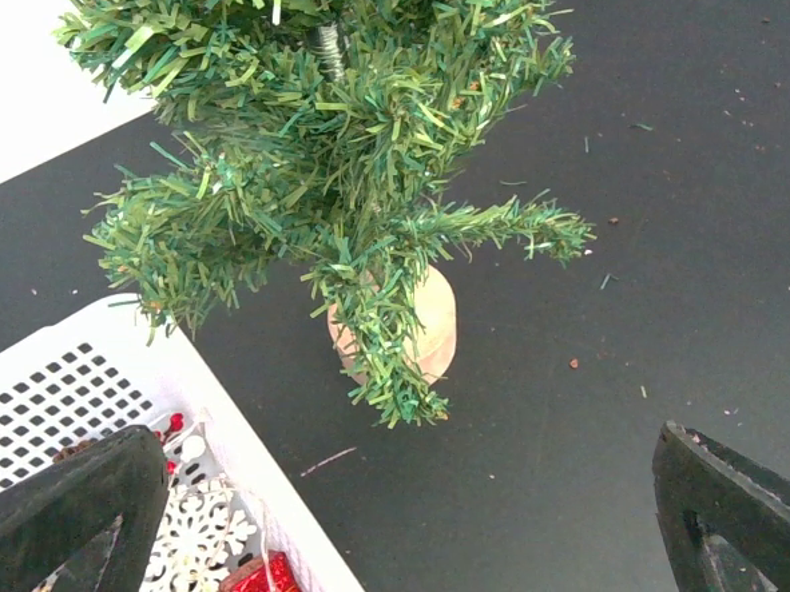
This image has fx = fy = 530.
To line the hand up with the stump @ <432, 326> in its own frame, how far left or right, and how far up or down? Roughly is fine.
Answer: Right: 13 mm, down: 121 mm.
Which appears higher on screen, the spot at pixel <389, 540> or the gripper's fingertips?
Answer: The gripper's fingertips.
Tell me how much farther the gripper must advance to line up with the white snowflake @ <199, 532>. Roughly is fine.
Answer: 161 mm.
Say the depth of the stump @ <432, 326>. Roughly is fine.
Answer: 369 mm.
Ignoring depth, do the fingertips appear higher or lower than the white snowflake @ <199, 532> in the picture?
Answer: Higher.
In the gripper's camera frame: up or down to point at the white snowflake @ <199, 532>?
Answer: Down.
